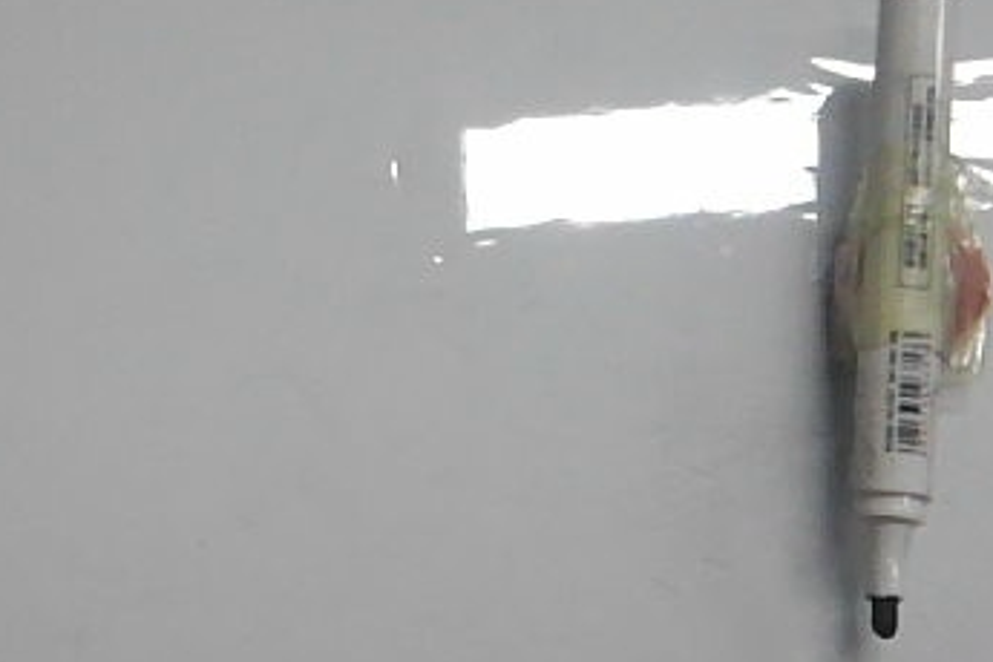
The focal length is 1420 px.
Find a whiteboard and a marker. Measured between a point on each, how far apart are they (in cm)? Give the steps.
Whiteboard: pixel (107, 335), depth: about 30.0 cm
Marker: pixel (902, 303), depth: about 27.0 cm
Gap in the image plane: about 15.6 cm
Depth gap = 30.0 - 27.0 = 3.0 cm
Distance = sqrt(gap in the image plane^2 + depth gap^2) = sqrt(15.6^2 + 3.0^2) = 15.9 cm
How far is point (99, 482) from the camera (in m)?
0.29
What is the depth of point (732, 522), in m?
0.29
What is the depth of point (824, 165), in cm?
30.5
